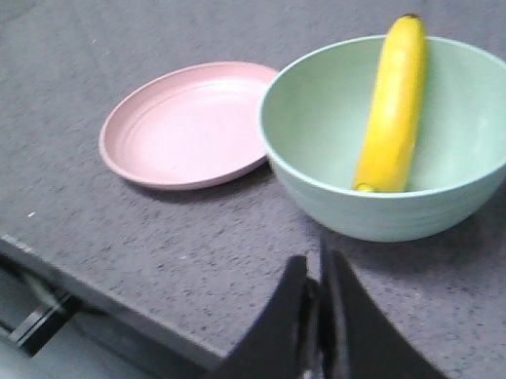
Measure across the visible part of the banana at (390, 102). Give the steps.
Actual span: about 3.9 cm
Opposite edges: (372, 99), (420, 109)
Apparent span = sqrt((420 - 372)^2 + (109 - 99)^2) = 49 px
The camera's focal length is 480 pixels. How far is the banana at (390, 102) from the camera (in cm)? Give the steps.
Depth = focal length * actual span / apparent span = 480 * 3.9 / 49 = 38.2 cm
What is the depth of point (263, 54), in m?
0.623
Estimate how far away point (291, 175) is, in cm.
30.4
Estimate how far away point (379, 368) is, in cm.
6.8
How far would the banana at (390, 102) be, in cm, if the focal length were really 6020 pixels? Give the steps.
Depth = focal length * actual span / apparent span = 6020 * 3.9 / 49 = 479.1 cm
